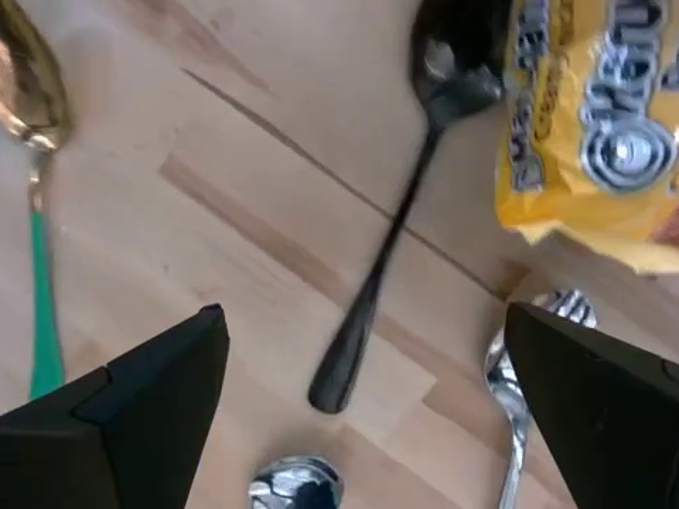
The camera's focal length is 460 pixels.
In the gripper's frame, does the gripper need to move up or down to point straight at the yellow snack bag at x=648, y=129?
Up.
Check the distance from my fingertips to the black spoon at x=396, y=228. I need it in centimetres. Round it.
9 cm.
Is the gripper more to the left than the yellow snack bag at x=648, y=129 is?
Yes.
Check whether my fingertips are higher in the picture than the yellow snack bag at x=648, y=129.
No.
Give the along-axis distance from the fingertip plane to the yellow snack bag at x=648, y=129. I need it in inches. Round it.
1 in.
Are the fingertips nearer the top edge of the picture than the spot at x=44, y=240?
No.
